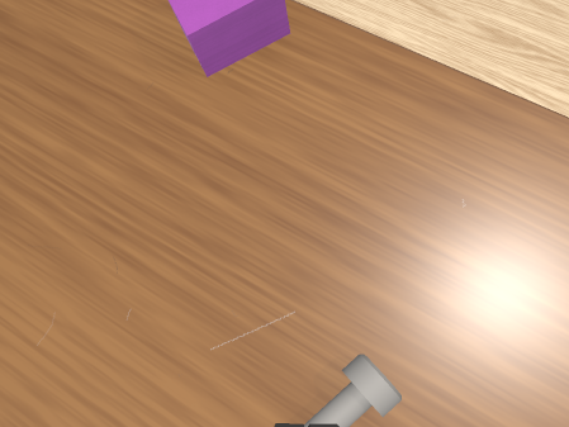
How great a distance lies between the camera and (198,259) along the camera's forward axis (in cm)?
24.6

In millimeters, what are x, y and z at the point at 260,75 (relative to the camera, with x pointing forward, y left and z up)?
(268, 12, 67)

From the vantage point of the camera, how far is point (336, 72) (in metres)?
0.264

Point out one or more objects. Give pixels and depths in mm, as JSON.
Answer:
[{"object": "bolt", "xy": [338, 412], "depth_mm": 206}, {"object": "block", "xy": [230, 6], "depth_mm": 239}]

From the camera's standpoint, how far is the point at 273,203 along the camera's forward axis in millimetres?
250

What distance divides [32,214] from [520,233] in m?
0.223

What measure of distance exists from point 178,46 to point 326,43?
75mm

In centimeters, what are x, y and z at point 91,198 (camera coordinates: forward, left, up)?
(26.1, 9.3, 0.7)

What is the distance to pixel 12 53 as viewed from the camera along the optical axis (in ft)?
0.948

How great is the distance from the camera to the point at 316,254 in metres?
0.241

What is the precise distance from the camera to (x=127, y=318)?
0.796 ft

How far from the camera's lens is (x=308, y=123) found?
25.8cm

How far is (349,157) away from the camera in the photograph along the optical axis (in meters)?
0.252
